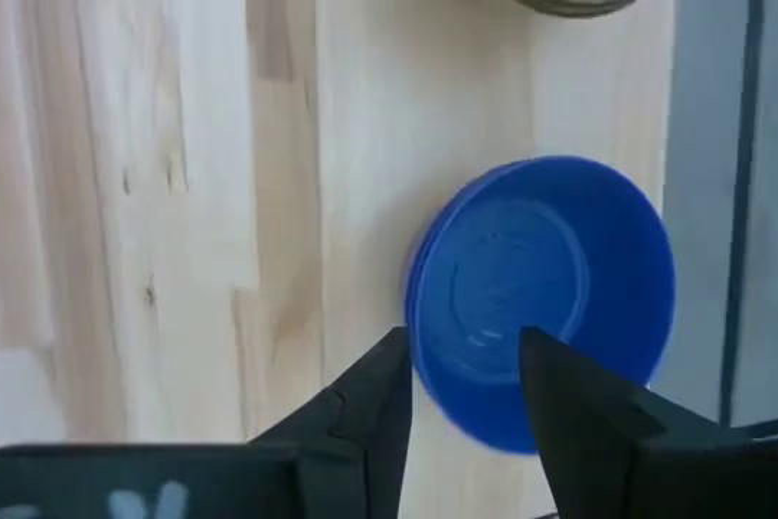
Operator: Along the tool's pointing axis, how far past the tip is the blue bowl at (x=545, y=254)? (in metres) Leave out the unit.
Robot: 0.131
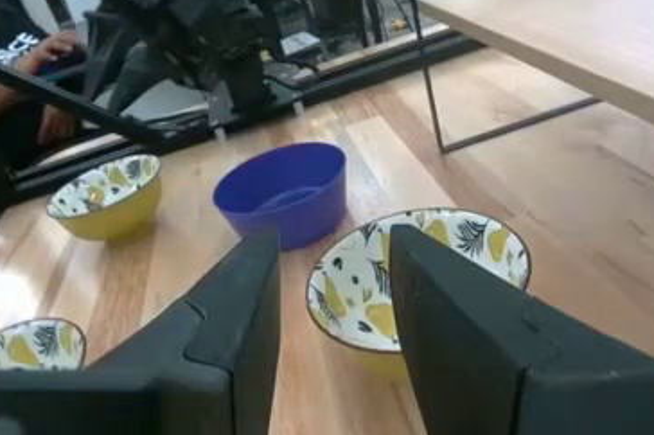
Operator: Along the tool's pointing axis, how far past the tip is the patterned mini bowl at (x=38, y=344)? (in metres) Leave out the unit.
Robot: 0.212
